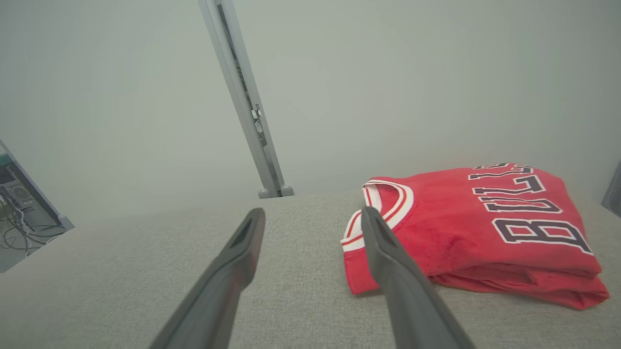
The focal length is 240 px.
**what depth is the spot at 449,76 at
Roughly is fine. Answer in a sentence.**
From the viewpoint of this photo, the spot at 449,76 is 21 inches away.

**the depth at the spot at 481,182? Roughly is fine. Answer in a sentence.**
The camera is separated from the spot at 481,182 by 10 inches.

**how far apart the spot at 470,57 and the spot at 481,182
Roughly is fine. Answer in a sentence.**
The Euclidean distance from the spot at 470,57 to the spot at 481,182 measures 16 inches.

**The spot at 247,190 is how far from the camera? Roughly is fine. Answer in a sentence.**
The spot at 247,190 lies at roughly 30 inches from the camera.

**The spot at 318,15 and the spot at 449,76: distance? Roughly is fine. Answer in a sentence.**
In the real scene, the spot at 318,15 and the spot at 449,76 are separated by 13 inches, point to point.

**Is the spot at 176,184 nearer the camera than the spot at 318,15, or is it the reverse? Answer in a sentence.**
Between the spot at 176,184 and the spot at 318,15, the one more in the foreground is the spot at 318,15.

**Estimate how far from the lens the spot at 470,57 is. Roughly is fine. Answer in a sentence.**
Along the camera's viewing axis, the spot at 470,57 is 20 inches out.

